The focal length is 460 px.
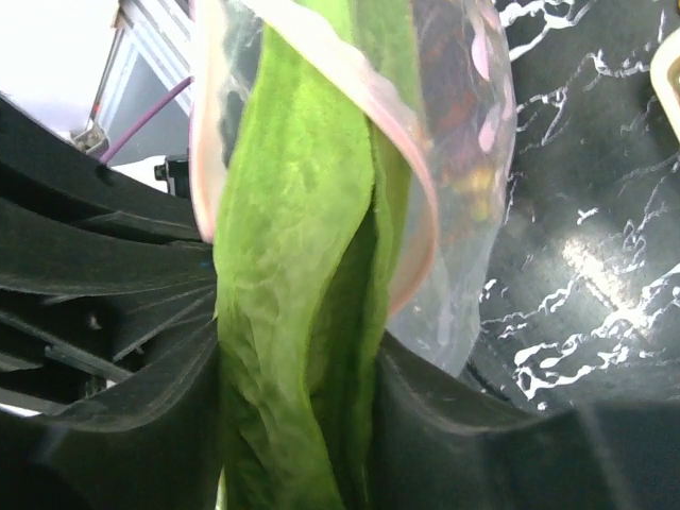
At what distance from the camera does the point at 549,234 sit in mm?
379

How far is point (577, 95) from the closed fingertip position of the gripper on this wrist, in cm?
30.3

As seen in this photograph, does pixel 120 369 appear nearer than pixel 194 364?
No

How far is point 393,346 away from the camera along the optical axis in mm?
115

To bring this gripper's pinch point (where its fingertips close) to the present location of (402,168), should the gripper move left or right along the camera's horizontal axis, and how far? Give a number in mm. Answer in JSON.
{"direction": "right", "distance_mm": 30}

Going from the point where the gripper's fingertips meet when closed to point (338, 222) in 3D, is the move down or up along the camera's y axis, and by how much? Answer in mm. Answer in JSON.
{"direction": "up", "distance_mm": 28}

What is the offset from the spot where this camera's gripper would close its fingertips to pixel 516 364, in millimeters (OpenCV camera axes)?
(170, 77, 270)

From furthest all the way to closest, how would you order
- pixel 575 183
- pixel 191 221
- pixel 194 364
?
pixel 575 183
pixel 191 221
pixel 194 364

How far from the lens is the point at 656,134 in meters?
0.329

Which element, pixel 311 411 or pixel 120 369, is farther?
pixel 120 369

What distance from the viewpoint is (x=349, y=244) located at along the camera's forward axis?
105 mm

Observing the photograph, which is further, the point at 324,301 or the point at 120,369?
the point at 120,369

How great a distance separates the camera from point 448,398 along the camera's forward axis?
0.085 metres

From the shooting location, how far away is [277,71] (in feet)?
0.346

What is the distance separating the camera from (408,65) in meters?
0.111

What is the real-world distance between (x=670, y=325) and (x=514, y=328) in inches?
4.22

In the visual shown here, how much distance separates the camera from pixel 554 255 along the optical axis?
38.1cm

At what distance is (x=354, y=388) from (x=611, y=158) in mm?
318

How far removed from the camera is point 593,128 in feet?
1.136

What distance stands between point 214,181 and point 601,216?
32.1 centimetres

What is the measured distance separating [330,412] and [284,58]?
8.4 cm

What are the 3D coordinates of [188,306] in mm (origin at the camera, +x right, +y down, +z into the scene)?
(-52, 18, 154)

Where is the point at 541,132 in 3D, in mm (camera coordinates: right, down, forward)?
(152, -93, 365)

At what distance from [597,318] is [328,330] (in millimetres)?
335

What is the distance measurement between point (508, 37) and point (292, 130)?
0.321m

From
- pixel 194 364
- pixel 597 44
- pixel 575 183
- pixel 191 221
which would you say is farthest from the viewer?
pixel 575 183

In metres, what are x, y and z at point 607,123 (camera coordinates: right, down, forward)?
(0.187, -0.092, 0.341)
